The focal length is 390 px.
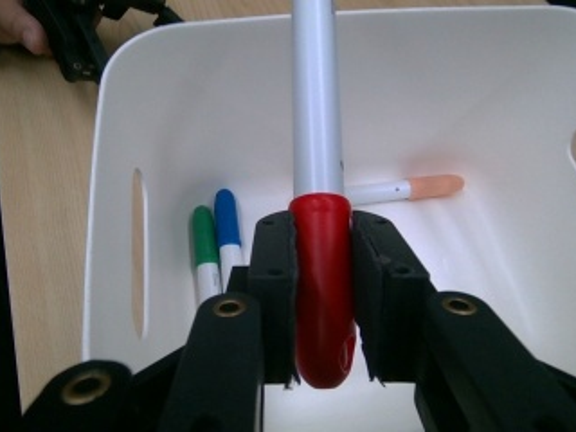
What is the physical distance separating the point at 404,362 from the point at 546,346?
240 mm

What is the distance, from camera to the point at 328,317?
94 millimetres

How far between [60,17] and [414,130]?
0.272 m

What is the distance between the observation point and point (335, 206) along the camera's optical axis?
105 millimetres

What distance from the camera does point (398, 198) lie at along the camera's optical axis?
304 millimetres

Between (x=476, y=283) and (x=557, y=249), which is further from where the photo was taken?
(x=476, y=283)

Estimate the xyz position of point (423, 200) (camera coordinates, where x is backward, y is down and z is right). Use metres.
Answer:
(-0.312, -0.012, 0.109)

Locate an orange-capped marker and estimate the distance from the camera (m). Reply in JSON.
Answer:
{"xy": [398, 189], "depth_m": 0.301}

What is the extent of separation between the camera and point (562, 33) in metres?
0.211

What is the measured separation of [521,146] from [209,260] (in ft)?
0.730

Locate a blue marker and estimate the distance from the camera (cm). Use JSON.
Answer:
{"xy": [224, 231], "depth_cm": 27.0}

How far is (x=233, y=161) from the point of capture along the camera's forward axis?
0.270m

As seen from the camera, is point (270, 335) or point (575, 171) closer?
point (270, 335)

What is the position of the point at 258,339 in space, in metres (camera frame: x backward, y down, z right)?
(-0.062, 0.020, -0.005)

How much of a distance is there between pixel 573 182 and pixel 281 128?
18.1cm

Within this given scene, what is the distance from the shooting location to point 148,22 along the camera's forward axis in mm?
396

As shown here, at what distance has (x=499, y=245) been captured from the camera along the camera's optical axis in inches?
11.51

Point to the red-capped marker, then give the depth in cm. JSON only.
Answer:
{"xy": [317, 135], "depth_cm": 11.0}

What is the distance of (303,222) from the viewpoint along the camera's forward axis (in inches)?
4.12

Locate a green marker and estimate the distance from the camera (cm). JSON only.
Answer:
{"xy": [202, 251], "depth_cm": 26.4}

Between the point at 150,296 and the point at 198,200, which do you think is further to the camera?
the point at 198,200
